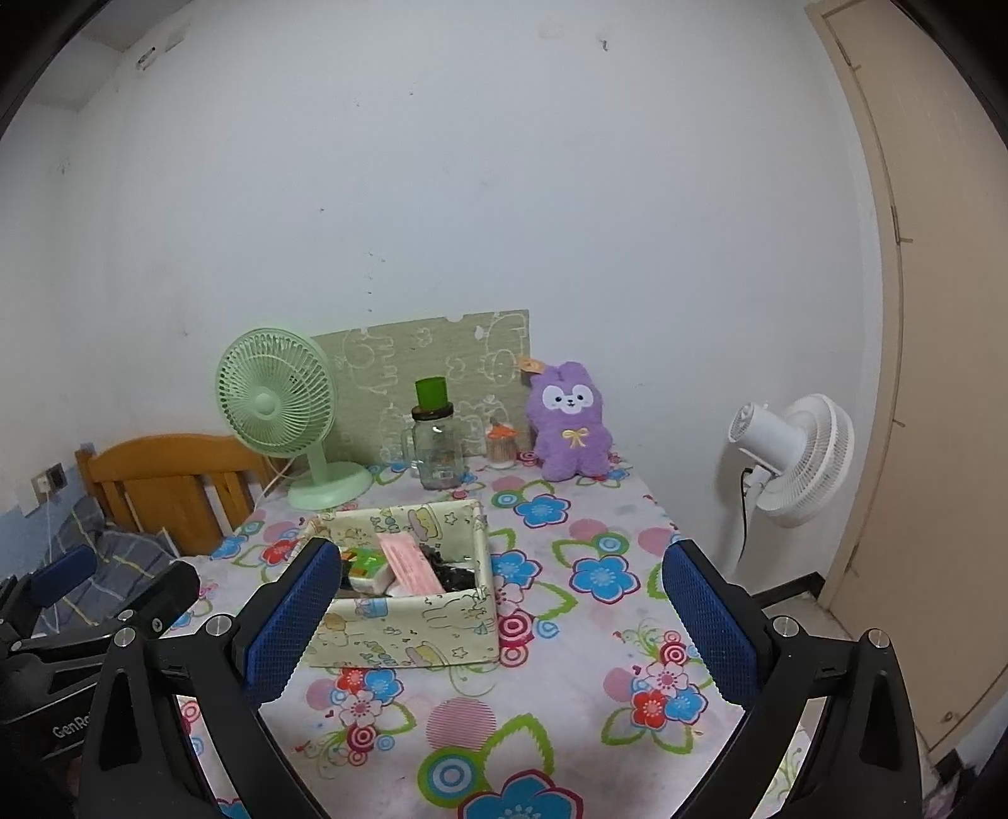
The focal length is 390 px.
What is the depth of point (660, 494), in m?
0.851
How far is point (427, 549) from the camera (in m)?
0.394
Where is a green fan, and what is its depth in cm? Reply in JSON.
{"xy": [274, 388], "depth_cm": 51.1}
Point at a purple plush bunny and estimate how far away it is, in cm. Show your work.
Position in the image: (565, 402)
Opposite edges: (537, 430), (602, 414)
Size in the image = √((602 - 537)² + (430 - 414)²) = 67 px
Actual size ≈ 11.9 cm
Distance = focal length × actual size / size in the image = 390 × 11.9 / 67 = 69.3 cm
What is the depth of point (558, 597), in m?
0.395
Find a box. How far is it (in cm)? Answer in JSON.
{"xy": [453, 627], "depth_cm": 29.0}
